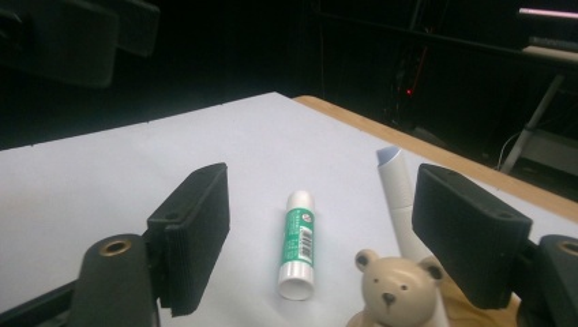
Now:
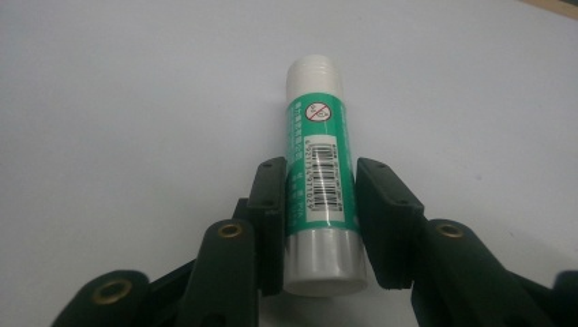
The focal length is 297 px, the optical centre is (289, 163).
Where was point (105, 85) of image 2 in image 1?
hidden
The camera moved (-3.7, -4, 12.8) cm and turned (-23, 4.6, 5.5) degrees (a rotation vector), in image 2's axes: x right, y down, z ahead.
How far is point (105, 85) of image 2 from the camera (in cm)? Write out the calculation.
Same point in image 1: hidden, so can't triangulate
Depth by eye ≈ 15.1 cm
